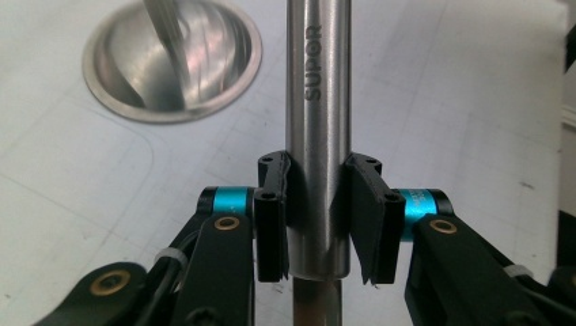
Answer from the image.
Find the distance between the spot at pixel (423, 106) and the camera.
That's 24.3 centimetres.
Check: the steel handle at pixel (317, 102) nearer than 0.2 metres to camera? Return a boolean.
true
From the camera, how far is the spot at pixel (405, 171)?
The camera is 21.8 centimetres from the spot at pixel (405, 171).
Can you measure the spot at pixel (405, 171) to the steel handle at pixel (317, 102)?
I get 15.5 centimetres.
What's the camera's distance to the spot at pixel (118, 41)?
Close to 24.8 centimetres.
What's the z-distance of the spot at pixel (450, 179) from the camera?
Roughly 21.7 centimetres.
